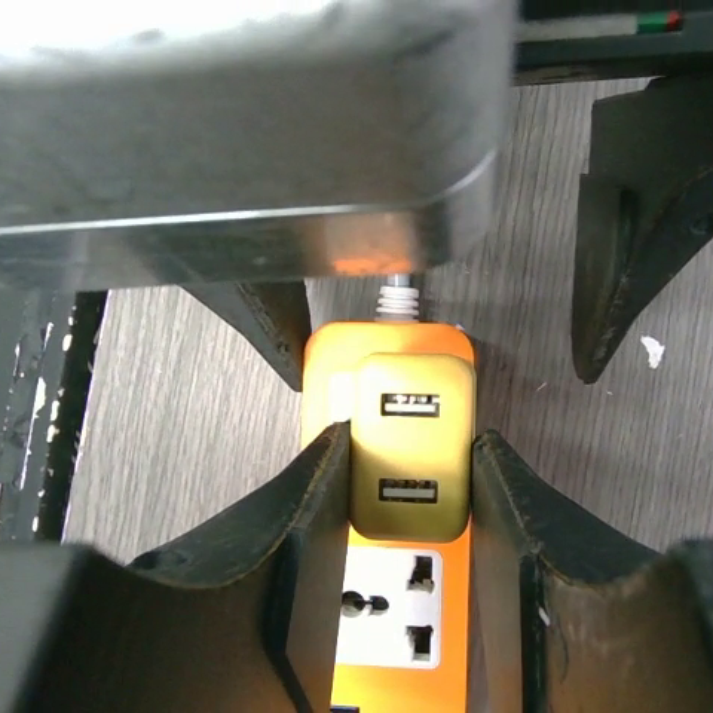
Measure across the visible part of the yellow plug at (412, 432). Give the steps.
Real span ~ 3.9 cm
Endpoints: (412, 354), (412, 539)
Span in pixels = 539 - 354 = 185 px
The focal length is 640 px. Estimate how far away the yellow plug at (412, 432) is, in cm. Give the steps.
Distance = focal length * real span / span in pixels = 640 * 3.9 / 185 = 13.5 cm
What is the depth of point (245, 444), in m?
0.22
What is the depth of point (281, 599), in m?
0.07
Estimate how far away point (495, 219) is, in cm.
21.6
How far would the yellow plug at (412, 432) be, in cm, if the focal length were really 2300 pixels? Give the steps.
Distance = focal length * real span / span in pixels = 2300 * 3.9 / 185 = 48.5 cm
